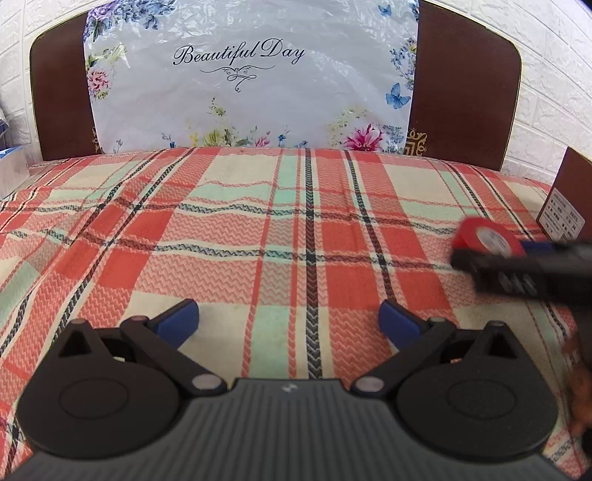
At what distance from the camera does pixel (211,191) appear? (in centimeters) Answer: 22.7cm
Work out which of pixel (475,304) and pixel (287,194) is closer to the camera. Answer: pixel (475,304)
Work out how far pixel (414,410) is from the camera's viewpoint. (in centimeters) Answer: 4.7cm
